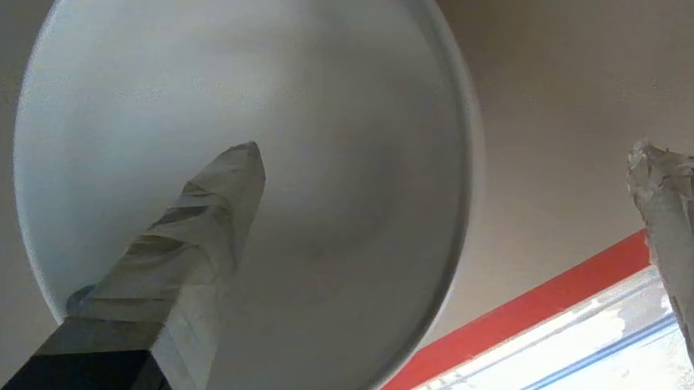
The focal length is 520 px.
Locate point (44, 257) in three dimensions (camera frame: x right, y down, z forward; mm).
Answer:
(-75, 16, 141)

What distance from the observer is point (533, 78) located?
141mm

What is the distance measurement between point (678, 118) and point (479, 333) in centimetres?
8.1

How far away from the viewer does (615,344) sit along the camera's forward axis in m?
0.31

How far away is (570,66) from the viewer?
13.7 cm

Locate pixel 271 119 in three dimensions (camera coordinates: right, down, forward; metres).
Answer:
(-0.021, -0.021, 0.148)

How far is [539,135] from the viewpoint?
0.14m

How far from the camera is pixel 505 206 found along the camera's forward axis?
14.7 centimetres

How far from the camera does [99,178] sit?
0.15 metres

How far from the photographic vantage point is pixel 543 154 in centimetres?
14.1

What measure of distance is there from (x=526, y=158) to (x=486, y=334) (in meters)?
0.05

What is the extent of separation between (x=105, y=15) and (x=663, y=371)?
63.9 cm

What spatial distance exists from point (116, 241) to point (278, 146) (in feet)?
0.17

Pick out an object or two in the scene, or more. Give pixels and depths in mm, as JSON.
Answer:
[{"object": "dish", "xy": [253, 40], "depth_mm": 141}]

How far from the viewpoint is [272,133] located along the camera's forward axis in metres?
0.15
